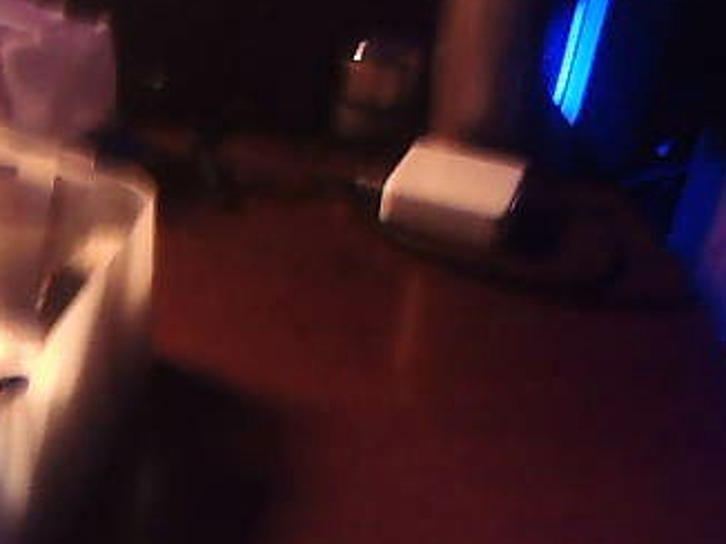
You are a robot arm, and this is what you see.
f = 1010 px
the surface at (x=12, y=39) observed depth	57 cm.
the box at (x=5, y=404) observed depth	29 cm.
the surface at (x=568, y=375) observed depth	50 cm.
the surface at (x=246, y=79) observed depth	81 cm.
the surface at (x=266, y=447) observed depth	42 cm.
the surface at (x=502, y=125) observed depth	71 cm.
